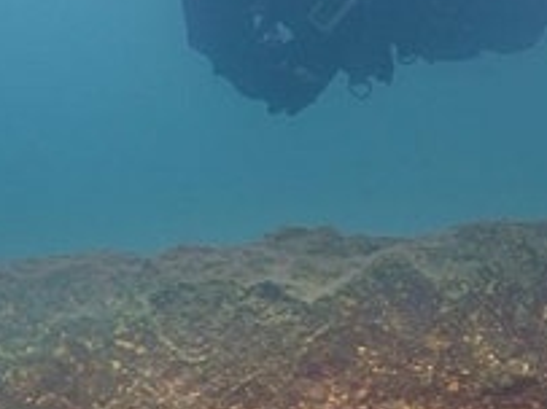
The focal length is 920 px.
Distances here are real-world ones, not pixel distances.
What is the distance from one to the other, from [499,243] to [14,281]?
1.75m

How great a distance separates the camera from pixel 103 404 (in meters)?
2.93

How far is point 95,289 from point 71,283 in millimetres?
117

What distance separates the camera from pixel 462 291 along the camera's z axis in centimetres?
298

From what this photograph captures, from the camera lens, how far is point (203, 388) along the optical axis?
9.57ft

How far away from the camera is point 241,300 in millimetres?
3059

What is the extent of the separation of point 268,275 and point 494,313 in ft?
2.49

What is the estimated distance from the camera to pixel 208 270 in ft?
10.7

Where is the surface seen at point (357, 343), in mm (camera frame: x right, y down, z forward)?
(263, 446, 2928)

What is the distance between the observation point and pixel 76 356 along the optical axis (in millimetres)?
3019

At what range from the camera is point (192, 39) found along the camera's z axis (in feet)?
17.8

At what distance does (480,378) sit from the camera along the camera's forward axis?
2866 mm

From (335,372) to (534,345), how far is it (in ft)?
2.06

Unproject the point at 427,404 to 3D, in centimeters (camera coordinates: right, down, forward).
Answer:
(47, 62, 283)

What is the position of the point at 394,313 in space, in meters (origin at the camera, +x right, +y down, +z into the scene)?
(0.38, 0.35, 2.96)

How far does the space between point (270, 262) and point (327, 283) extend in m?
0.35

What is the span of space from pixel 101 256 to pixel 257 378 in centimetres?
105

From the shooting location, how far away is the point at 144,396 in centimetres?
293
